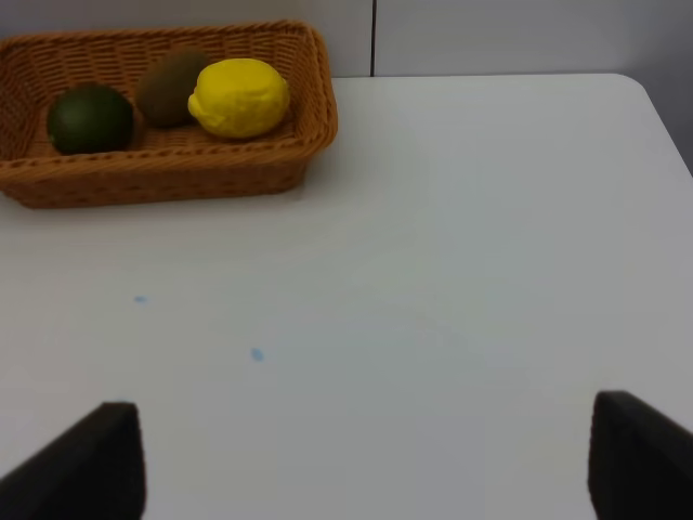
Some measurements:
Exercise: find the lateral displacement from the fingertips to the orange basket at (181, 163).
[A] left 123 millimeters
[B] right 123 millimeters
[A]

Quick check: fingertips to the orange basket, along the approach axis, how far?
[A] 701 millimeters
[B] 372 millimeters
[B]

